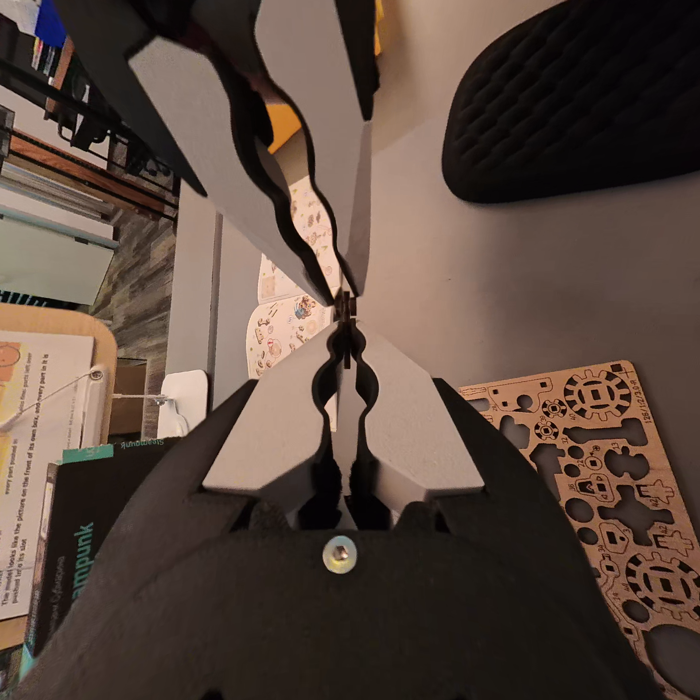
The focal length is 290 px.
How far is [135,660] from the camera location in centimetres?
4.0

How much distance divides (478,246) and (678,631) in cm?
24.6

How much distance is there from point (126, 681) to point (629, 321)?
0.798ft

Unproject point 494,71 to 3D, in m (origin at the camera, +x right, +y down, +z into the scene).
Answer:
(0.109, -0.209, 0.220)

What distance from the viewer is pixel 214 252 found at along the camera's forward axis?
0.493 metres

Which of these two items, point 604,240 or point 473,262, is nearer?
point 604,240

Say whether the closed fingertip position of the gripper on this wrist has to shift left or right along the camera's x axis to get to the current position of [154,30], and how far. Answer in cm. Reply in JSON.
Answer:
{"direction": "left", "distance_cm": 5.8}

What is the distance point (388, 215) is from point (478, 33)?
16.1 centimetres

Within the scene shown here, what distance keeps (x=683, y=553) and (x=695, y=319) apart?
12.0cm

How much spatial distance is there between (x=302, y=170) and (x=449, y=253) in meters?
0.246

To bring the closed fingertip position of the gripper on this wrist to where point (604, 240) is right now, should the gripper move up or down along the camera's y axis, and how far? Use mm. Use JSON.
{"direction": "up", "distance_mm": 54}

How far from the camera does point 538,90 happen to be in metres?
0.199

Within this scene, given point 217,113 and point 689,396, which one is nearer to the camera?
point 217,113

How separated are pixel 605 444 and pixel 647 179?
157 millimetres

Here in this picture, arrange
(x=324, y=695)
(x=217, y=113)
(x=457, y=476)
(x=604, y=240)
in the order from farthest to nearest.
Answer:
(x=604, y=240) → (x=217, y=113) → (x=457, y=476) → (x=324, y=695)

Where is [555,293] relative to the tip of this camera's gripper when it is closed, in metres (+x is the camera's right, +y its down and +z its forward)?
(0.138, -0.023, 0.044)

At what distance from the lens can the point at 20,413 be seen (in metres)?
0.301

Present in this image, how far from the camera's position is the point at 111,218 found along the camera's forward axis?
386.5 cm

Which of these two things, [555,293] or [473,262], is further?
[473,262]

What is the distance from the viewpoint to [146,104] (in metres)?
0.096

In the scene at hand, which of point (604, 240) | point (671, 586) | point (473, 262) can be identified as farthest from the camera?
point (473, 262)

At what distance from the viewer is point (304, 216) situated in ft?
1.183

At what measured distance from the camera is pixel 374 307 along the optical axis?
11.18 inches

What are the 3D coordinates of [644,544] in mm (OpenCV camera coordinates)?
(158, 104, 157)

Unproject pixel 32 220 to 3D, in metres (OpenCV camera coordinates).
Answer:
(-3.184, -1.298, 2.949)

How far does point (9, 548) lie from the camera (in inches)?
11.49

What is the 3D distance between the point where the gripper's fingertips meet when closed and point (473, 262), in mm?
137
